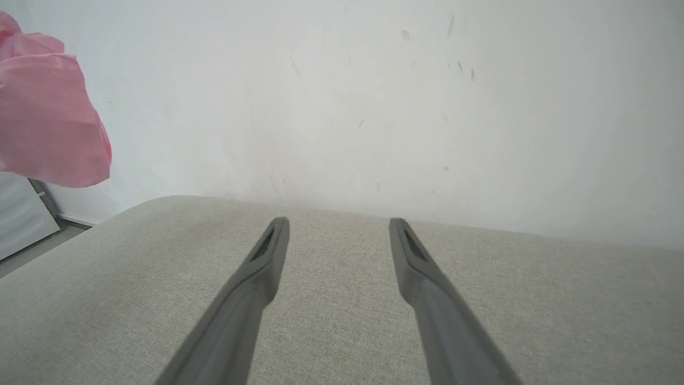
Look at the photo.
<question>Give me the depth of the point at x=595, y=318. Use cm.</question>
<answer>21.8</answer>
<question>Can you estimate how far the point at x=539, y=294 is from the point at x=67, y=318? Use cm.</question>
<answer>49.1</answer>
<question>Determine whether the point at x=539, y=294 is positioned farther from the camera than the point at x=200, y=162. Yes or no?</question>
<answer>No.</answer>
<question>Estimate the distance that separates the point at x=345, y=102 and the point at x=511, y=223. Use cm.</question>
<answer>36.9</answer>
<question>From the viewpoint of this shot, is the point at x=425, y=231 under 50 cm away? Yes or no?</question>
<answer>Yes.</answer>
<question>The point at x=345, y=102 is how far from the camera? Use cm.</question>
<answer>47.8</answer>
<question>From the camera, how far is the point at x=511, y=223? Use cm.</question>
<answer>46.5</answer>
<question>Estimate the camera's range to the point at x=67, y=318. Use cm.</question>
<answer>26.8</answer>
